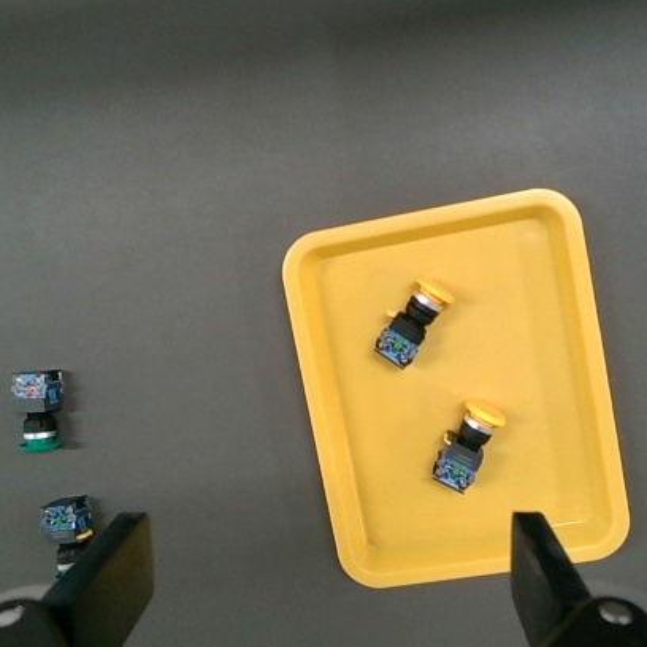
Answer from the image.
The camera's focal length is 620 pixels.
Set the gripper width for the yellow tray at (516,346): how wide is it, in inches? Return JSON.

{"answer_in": 10.5}

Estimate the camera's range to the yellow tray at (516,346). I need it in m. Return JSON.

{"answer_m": 0.565}

